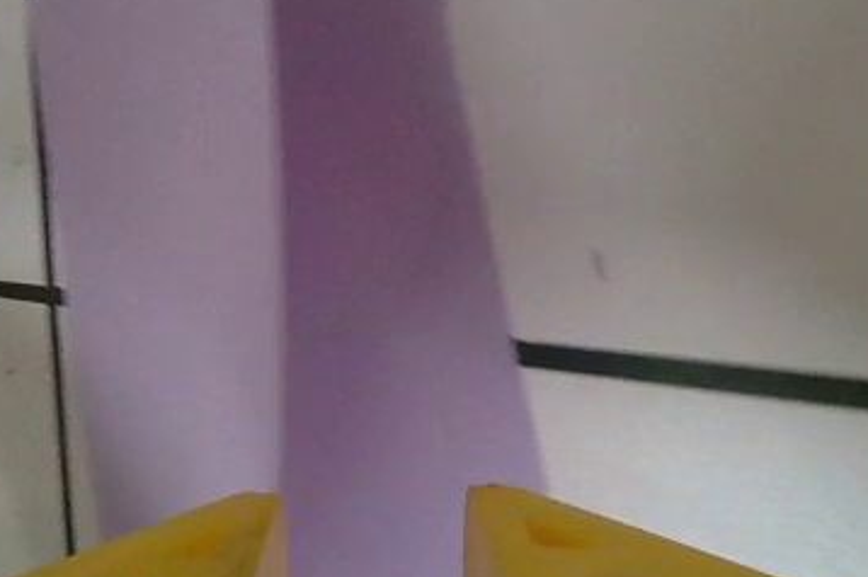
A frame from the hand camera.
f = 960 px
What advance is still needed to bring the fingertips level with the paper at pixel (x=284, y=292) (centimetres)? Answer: 6.6
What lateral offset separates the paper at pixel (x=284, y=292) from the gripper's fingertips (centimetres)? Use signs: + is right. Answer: -1.3
